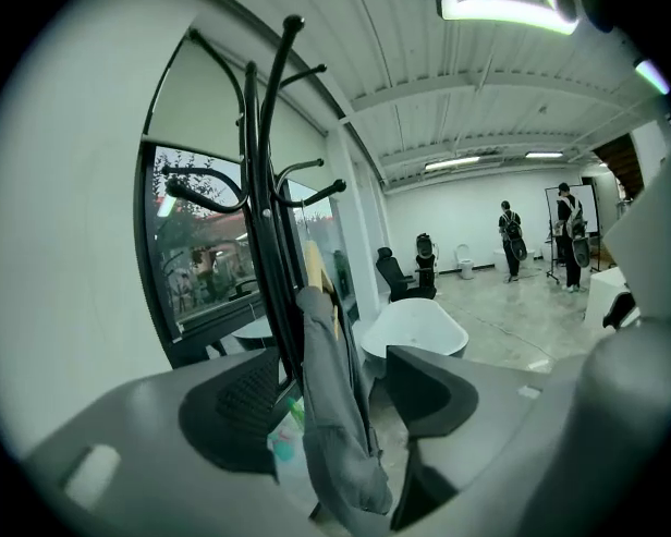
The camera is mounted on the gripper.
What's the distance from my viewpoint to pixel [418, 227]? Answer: About 3.9 m
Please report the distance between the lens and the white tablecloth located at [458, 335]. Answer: The camera can't see the white tablecloth from here.
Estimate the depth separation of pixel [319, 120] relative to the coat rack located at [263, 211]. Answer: About 1.1 m
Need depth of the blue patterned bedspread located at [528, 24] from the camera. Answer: I don't see a blue patterned bedspread.
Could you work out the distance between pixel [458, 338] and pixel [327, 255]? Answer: About 1.2 m
